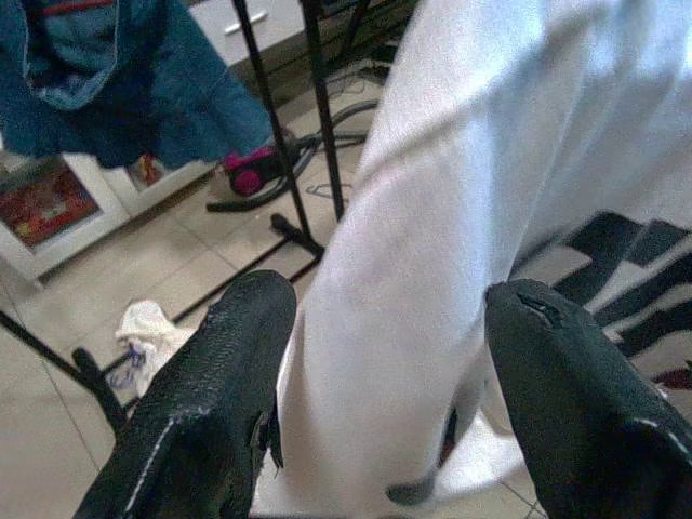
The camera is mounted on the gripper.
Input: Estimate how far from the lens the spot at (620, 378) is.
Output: around 61 mm
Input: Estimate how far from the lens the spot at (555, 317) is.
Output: around 74 mm
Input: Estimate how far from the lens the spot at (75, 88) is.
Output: around 740 mm
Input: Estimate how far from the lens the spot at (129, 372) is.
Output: around 994 mm
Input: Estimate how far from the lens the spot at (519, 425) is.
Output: around 81 mm
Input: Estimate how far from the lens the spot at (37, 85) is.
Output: around 659 mm
